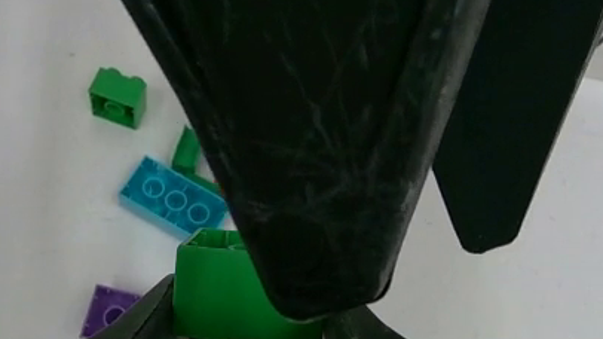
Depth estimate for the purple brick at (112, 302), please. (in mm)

Its depth is about 333 mm.

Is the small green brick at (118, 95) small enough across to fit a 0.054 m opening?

yes

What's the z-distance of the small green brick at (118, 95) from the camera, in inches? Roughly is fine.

15 in, roughly.

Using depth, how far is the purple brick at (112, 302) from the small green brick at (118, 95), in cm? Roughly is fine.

About 13 cm, straight-line.

